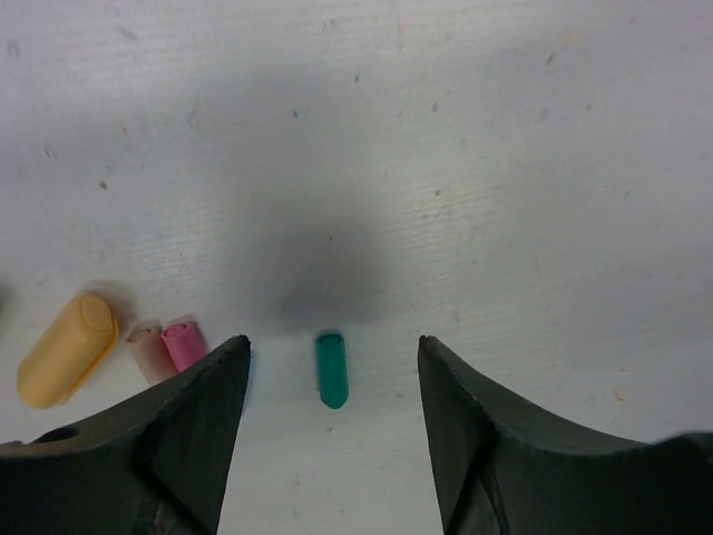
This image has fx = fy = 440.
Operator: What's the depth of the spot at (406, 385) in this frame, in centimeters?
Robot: 19.9 centimeters.
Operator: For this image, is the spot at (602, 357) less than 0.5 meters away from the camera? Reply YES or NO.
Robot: YES.
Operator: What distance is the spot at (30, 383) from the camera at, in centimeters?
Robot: 15.3 centimeters.
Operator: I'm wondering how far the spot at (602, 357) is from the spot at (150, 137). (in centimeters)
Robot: 21.5 centimeters.
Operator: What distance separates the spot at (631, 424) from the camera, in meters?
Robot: 0.228 meters.
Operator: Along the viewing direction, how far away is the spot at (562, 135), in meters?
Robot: 0.163 meters.
